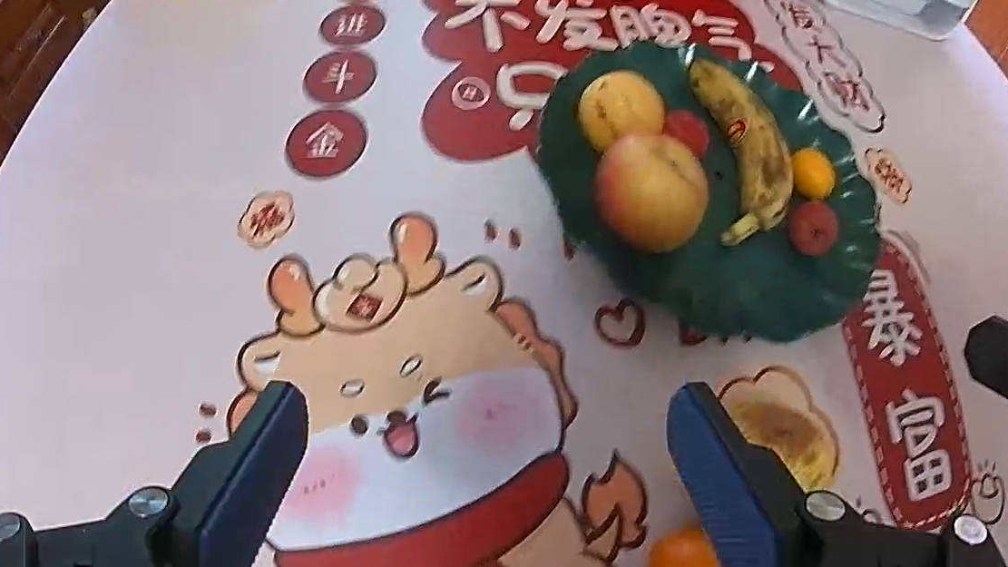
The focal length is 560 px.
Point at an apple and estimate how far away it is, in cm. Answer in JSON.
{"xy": [652, 192], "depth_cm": 26.9}
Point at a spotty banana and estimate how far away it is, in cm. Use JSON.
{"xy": [763, 156], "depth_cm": 31.2}
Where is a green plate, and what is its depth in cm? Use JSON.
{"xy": [758, 287], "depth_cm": 29.7}
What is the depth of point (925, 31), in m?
0.493
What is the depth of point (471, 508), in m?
0.237
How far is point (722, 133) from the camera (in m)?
0.359
